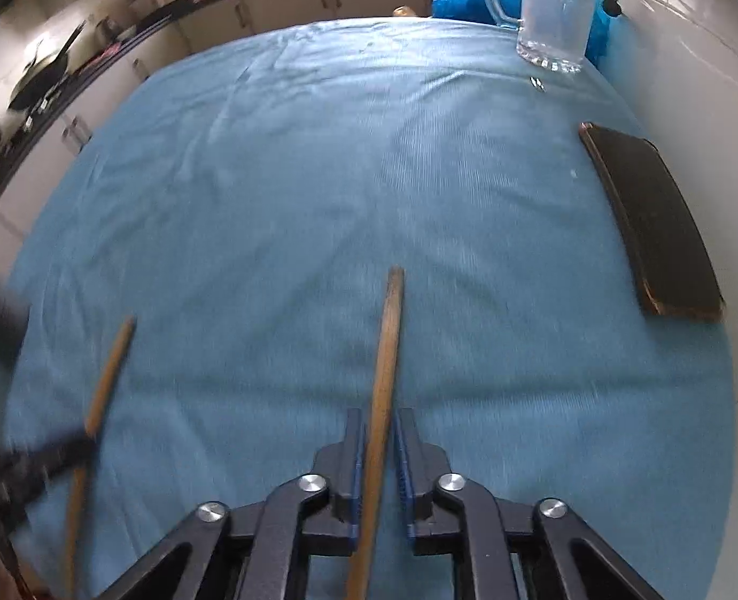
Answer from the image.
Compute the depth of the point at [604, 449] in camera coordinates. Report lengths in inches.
The point at [604, 449] sits about 3.9 in away.

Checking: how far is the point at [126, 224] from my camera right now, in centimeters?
It's 19.4 cm away.

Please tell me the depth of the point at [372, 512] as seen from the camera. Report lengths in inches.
That's 3.9 in.

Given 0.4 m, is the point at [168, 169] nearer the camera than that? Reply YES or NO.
YES.

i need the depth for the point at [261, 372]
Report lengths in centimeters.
Looks like 13.2 cm.

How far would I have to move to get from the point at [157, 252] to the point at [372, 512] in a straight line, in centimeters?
18.7 cm

